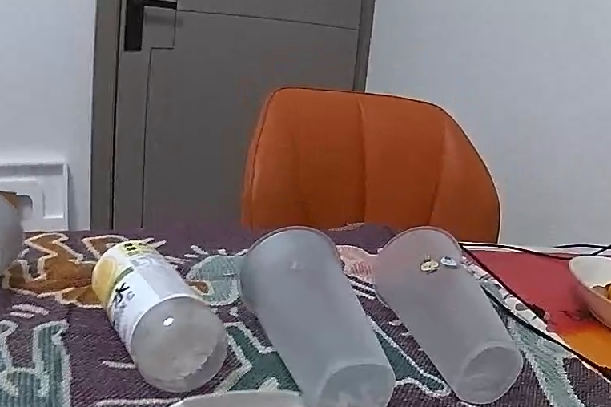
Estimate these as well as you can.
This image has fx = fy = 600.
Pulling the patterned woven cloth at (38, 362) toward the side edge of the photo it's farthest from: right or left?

right

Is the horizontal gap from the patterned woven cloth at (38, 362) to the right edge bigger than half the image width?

yes

